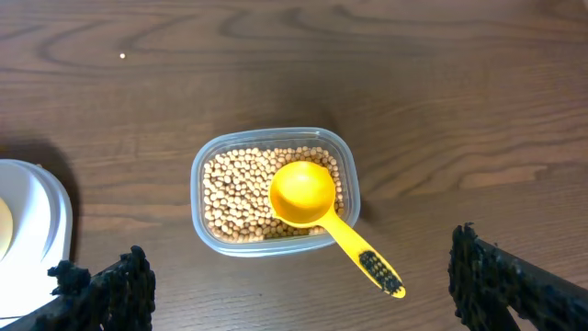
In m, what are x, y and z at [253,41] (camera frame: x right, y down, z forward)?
(-0.053, -0.170, 0.415)

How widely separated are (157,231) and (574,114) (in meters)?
0.57

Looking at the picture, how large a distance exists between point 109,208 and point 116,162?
2.18 inches

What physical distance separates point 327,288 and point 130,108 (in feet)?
1.07

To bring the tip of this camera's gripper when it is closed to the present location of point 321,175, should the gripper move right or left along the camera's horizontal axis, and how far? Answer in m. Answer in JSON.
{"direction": "right", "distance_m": 0.030}

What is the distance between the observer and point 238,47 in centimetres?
41.1

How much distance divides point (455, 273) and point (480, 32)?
0.49 m

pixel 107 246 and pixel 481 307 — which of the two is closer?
pixel 481 307

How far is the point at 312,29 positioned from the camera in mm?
426

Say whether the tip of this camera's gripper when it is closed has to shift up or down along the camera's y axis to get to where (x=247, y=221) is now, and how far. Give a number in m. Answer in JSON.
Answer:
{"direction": "down", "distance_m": 0.023}

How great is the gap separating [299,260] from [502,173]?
0.927 ft

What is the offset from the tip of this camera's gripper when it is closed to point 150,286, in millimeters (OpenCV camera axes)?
(-45, 5, 1)

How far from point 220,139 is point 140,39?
227mm

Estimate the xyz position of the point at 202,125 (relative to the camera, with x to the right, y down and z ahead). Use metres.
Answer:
(-0.112, -0.048, 0.377)

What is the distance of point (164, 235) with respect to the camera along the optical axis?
13.34 inches

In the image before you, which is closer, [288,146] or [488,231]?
[288,146]

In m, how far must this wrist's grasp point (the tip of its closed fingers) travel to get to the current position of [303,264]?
0.26

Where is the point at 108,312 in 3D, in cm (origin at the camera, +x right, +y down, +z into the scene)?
(-4.8, 3.9, 7.7)

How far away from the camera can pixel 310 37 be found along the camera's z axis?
42.2 cm

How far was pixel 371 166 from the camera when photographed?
375 millimetres

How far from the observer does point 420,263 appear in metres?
0.34

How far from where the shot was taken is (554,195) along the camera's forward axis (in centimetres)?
37.6

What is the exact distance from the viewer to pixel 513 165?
1.262 ft

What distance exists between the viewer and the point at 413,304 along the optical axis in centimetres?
33.2

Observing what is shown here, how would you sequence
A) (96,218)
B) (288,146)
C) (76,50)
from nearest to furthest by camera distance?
1. (288,146)
2. (96,218)
3. (76,50)

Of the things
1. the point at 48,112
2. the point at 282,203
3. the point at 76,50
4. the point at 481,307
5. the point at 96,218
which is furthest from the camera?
the point at 76,50
